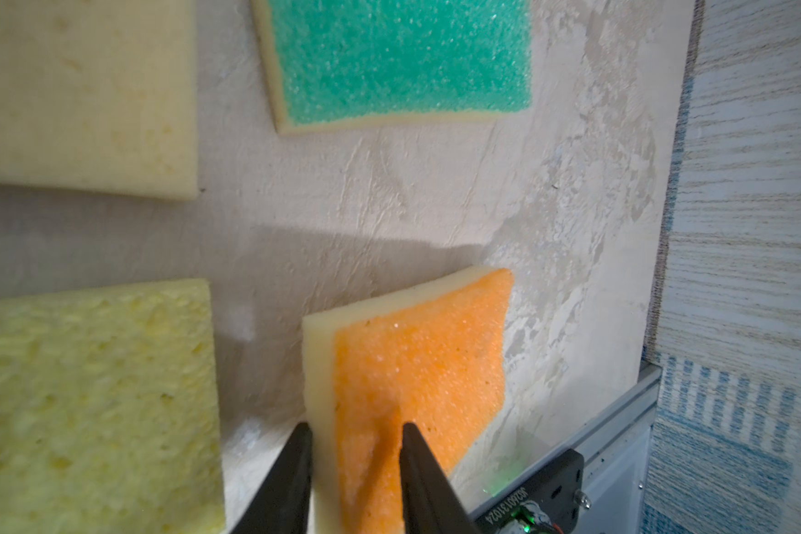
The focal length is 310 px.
the green sponge at (363, 61) vertical misalignment, end effector frame	10 cm up
the green sponge at (363, 61) axial distance ahead of gripper	6 cm
